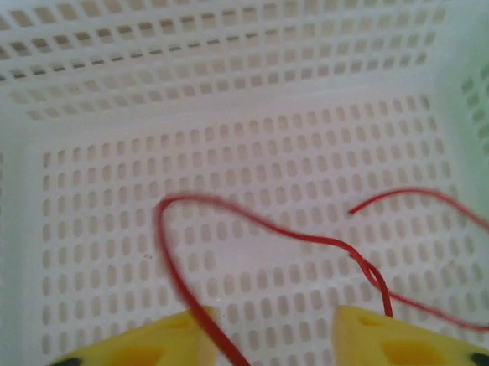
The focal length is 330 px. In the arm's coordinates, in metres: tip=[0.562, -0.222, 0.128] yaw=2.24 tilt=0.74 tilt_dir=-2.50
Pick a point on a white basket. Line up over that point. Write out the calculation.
White basket: pixel (252, 50)
Spot straight below the gripper: (270, 312)
Offset right in the picture ≈ -0.010 m
Offset up in the picture ≈ 0.141 m
Picture right, in the arm's axes = (cos(yaw), sin(yaw)) = (cos(2.24), sin(2.24)) = (-0.620, 0.784)
Picture up, in the arm's axes = (-sin(yaw), cos(yaw)) = (-0.784, -0.620)
Move = offset right · picture right + offset up · picture up = -0.010 · (-0.620, 0.784) + 0.141 · (-0.784, -0.620) = (-0.104, -0.095) m
Goal = tip + move = (0.562, -0.222) + (-0.104, -0.095) = (0.458, -0.317) m
Distance to move = √((-0.104)² + (-0.095)²) = 0.141 m
Lined up to begin with (within 0.02 m)? 0.141 ≥ 0.02, so no
